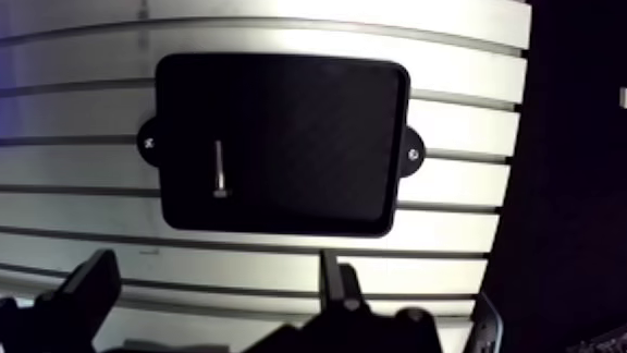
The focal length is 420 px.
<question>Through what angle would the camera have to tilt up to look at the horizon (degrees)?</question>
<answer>71</answer>
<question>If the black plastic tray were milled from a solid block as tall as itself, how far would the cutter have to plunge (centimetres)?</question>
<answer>1.0</answer>
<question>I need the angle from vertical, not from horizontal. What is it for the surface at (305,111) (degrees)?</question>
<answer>89</answer>
